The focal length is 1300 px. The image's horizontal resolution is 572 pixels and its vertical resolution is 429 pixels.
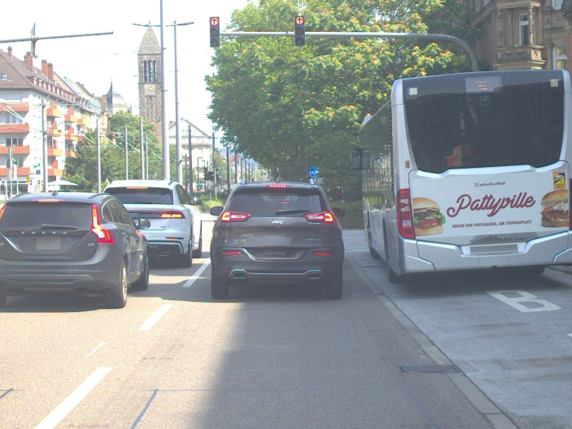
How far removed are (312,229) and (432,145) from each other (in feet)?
6.49

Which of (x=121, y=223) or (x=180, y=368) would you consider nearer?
(x=180, y=368)

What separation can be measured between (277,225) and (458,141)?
2.67m

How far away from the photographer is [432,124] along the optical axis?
689 inches

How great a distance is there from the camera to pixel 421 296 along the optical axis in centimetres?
1830

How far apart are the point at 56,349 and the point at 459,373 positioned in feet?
13.1

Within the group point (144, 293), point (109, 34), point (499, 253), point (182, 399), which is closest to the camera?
point (182, 399)

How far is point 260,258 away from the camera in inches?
679

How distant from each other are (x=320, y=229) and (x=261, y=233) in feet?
2.59

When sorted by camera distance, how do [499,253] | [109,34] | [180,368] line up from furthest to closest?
[109,34] > [499,253] > [180,368]

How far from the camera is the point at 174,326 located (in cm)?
1457

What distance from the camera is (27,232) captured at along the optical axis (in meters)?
15.9

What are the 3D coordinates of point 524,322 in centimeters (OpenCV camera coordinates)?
(269, 121, 1462)

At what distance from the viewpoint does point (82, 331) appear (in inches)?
551

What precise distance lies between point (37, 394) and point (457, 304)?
8400mm

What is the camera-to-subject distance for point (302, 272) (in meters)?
17.2

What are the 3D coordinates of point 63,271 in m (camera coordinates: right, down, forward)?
(-2.71, 0.69, 15.78)

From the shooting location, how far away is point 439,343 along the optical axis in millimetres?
13121

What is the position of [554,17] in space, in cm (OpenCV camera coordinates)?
(1489, -1087, 7176)

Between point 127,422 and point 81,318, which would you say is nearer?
point 127,422

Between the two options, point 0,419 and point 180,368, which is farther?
point 180,368

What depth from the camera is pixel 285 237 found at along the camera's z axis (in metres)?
17.3

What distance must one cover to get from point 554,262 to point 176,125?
39680 millimetres
